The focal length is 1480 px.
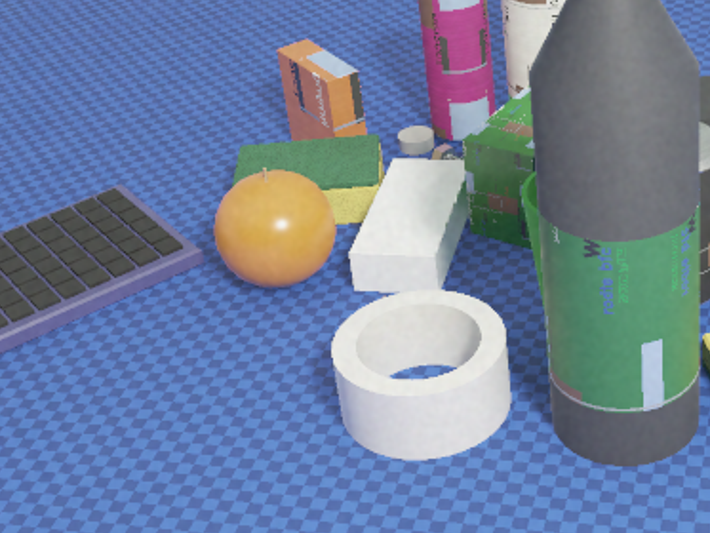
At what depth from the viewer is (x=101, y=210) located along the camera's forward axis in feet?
3.706

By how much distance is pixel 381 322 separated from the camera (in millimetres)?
922

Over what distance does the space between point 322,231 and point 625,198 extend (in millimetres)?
309

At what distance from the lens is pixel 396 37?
1363 mm

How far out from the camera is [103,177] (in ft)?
3.958

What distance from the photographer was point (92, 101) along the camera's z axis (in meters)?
1.324

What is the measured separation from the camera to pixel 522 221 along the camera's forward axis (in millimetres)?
1034

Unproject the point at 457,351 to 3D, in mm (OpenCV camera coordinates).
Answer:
(65, 53, 935)

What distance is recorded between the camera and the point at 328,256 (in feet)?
3.386

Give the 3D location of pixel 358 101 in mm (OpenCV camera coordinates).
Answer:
(3, -127, 1141)

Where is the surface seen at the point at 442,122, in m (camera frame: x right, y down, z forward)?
(0.070, -0.115, 1.175)

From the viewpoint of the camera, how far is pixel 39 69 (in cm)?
139.4

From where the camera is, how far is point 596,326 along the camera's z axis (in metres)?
0.796
